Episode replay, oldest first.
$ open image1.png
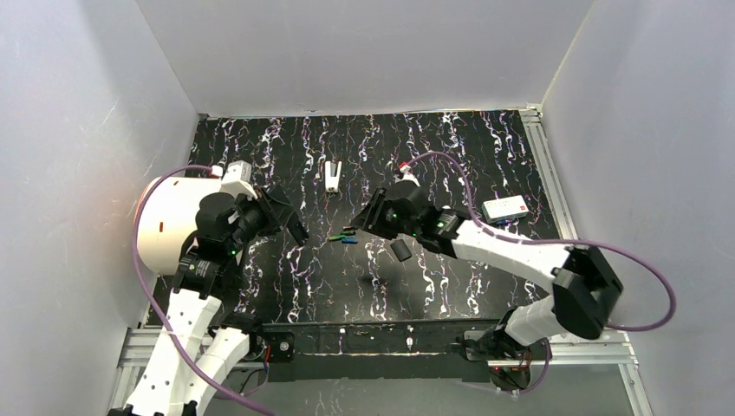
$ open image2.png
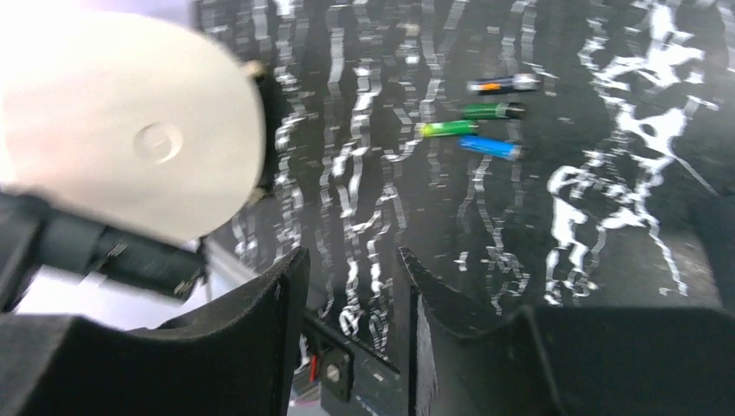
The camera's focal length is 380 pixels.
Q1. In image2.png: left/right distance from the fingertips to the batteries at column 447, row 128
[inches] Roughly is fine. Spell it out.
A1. three inches right

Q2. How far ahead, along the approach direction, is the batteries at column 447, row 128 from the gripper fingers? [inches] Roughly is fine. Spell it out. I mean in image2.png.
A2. six inches

